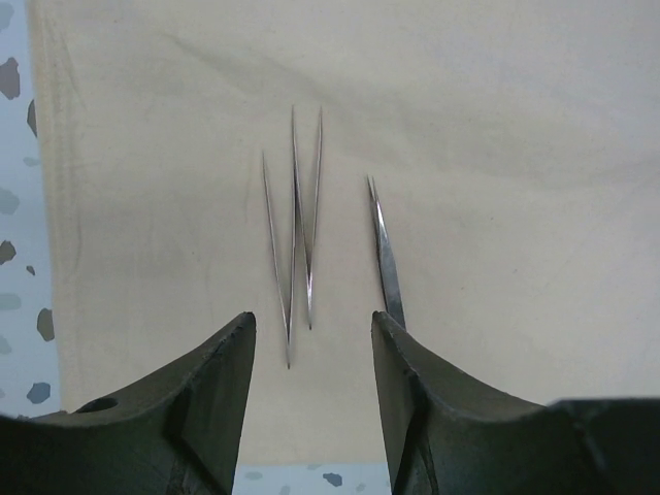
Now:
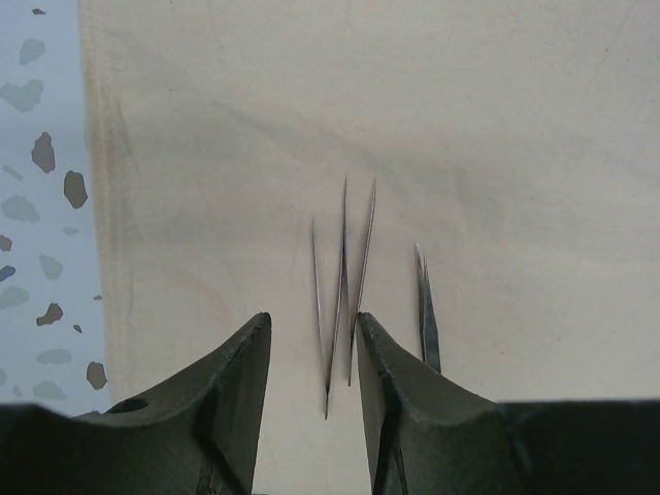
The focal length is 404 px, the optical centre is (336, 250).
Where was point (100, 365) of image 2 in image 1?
[50, 314]
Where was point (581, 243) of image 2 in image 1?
[526, 172]
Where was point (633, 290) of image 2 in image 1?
[582, 219]
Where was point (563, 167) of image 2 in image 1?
[501, 96]
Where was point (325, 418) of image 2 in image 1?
[287, 367]
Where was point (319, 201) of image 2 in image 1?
[268, 134]
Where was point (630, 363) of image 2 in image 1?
[589, 296]
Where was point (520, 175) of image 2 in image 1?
[460, 105]
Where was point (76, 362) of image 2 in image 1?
[27, 309]
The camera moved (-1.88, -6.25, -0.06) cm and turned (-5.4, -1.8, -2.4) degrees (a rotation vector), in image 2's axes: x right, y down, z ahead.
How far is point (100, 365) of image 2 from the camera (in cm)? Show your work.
Same point in image 1: (50, 314)
Lens distortion: small
Corrected for the turn = (50, 314) rotated by (5.4, 1.8, 2.4) degrees = (70, 263)
Parallax in y = 263 − 365 = -102 px
Pixels from centre = 263 − 250 = 13 px
Depth = (focal length × move down − pixels from centre × move ahead) / parallax = (404 × (-6.25) − 13 × (-0.06)) / (-102) = (-2525 − (-0.78)) / (-102) = -2524.22 / (-102) = 24.7 cm
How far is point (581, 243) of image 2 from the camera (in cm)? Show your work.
Same point in image 1: (526, 172)
Lens distortion: small
Corrected for the turn = (526, 172) rotated by (5.4, 1.8, 2.4) degrees = (550, 139)
Parallax in y = 139 − 243 = -104 px
Pixels from centre = 139 − 250 = -111 px
Depth = (focal length × move down − pixels from centre × move ahead) / parallax = (404 × (-6.25) − (-111) × (-0.06)) / (-104) = (-2525 − 6.66) / (-104) = -2531.66 / (-104) = 24.3 cm
